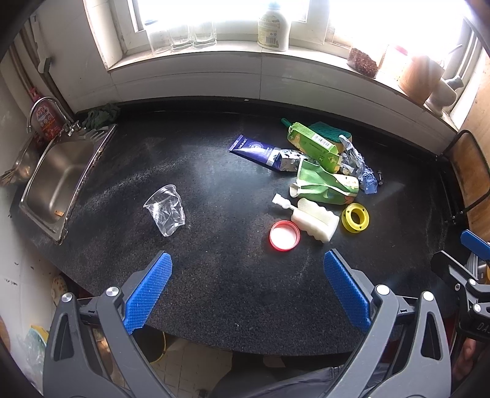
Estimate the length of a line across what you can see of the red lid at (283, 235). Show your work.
True span ≈ 5.2 cm
Endpoints: (273, 225), (294, 246)
Apparent span = √((294 − 273)² + (246 − 225)²) = 30 px
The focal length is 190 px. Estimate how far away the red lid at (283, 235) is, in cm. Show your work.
Distance from the camera = focal length × true span / apparent span = 190 × 5.2 / 30 = 32.9 cm
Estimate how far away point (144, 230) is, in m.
0.32
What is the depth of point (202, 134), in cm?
42.3
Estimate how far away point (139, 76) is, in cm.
37.4
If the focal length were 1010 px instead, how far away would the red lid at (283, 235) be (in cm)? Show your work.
Distance from the camera = focal length × true span / apparent span = 1010 × 5.2 / 30 = 175.1 cm
